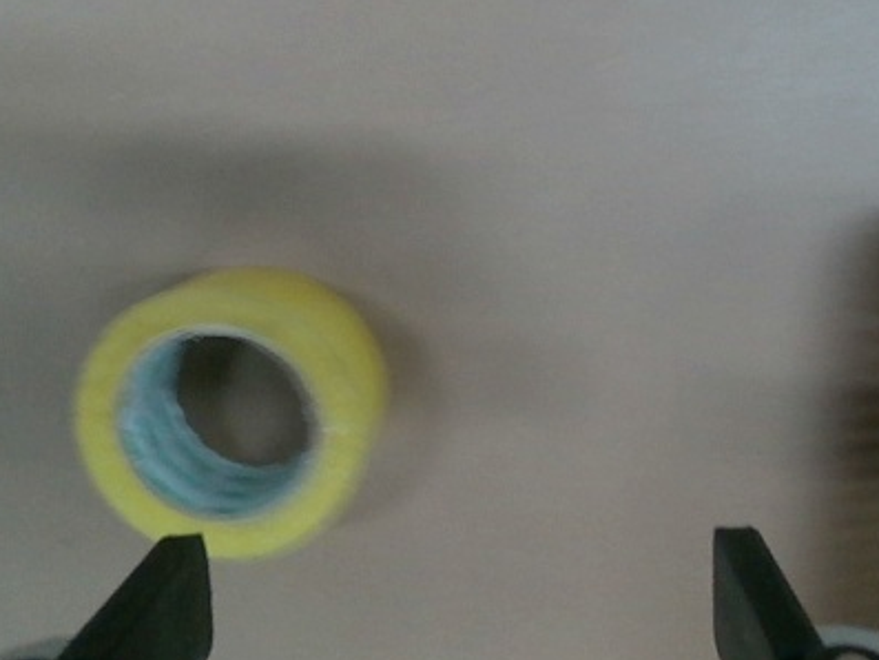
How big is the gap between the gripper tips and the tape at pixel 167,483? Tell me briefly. roughly 21.1cm
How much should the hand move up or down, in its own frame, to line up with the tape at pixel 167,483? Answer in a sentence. The gripper should go 5.6cm down.
